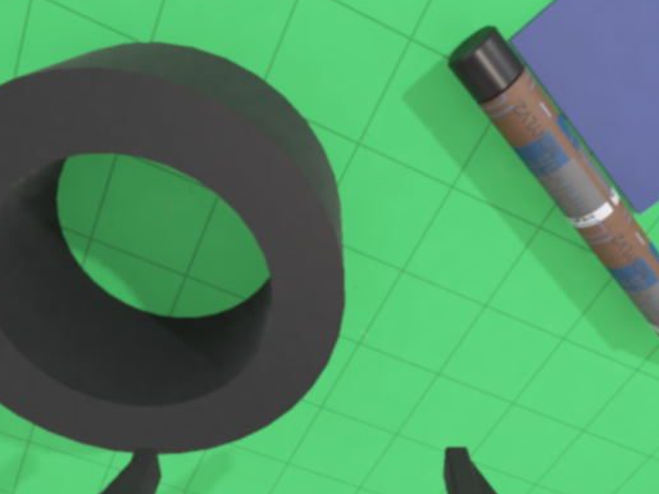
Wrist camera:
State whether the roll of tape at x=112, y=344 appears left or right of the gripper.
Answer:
left
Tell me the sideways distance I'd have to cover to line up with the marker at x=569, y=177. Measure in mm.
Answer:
right by 77 millimetres
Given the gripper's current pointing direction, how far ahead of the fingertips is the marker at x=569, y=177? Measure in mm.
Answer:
55 millimetres
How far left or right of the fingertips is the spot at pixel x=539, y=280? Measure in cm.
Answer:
right by 8.1 centimetres
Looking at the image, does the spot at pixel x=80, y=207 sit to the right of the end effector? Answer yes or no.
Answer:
no
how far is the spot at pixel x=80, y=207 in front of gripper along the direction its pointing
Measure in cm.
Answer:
7.0 centimetres
